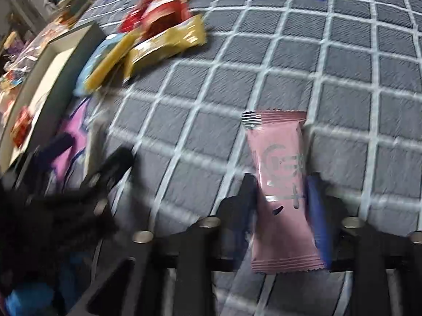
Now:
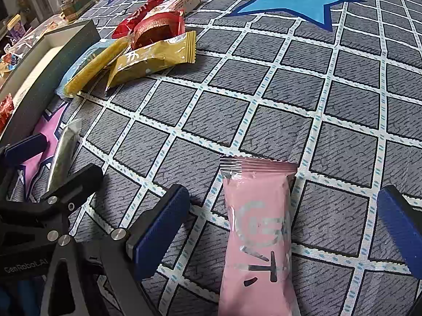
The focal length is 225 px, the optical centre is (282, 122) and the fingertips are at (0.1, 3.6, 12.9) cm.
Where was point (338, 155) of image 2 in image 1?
[338, 107]
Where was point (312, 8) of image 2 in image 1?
out of view
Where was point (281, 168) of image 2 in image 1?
[294, 117]
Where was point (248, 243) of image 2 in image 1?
[273, 178]
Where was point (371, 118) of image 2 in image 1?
[365, 74]
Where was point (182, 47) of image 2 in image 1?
[191, 30]
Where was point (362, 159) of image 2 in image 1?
[360, 109]
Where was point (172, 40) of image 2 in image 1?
[180, 26]
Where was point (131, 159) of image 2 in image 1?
[160, 134]
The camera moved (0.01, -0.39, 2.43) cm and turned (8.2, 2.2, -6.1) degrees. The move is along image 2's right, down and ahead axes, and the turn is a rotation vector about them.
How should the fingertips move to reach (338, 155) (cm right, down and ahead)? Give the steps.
In image 1: (338, 107)
Lens distortion: too large to triangulate
Depth ~ 12.5 cm
Right of the camera = (x - centre x) * depth / focal length = (338 - 282) * 12.5 / 225 = 3.1 cm
Down from the camera = (y - centre y) * depth / focal length = (155 - 122) * 12.5 / 225 = 1.8 cm
Offset = (right, down, depth) - fingertips = (3.1, 1.8, 12.5) - (0.1, 3.6, 12.9) = (3.0, -1.8, -0.4) cm
If I closed now, would that point be between the fingertips? no
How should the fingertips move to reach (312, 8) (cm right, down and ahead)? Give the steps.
In image 1: out of view, so can't triangulate
Depth ~ 22.7 cm
Right of the camera ~ 3.3 cm
Down from the camera ~ -12.7 cm
Offset = (right, down, depth) - fingertips = (3.3, -12.7, 22.7) - (0.1, 3.6, 12.9) = (3.2, -16.3, 9.8) cm
If I closed now, would that point be between the fingertips? no
